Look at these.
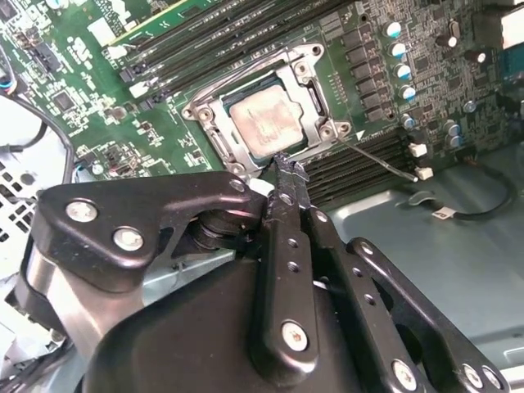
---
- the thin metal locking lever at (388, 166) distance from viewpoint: 238 millimetres
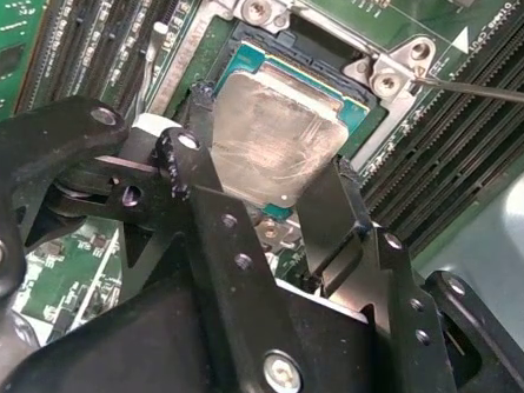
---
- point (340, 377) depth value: 77 millimetres
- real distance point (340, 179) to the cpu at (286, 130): 22 millimetres
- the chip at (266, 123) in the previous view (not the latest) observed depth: 219 millimetres
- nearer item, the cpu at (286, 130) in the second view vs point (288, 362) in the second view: point (288, 362) in the second view
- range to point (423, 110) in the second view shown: 158 millimetres
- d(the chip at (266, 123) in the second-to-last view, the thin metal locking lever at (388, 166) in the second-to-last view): 96 millimetres
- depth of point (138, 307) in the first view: 68 millimetres
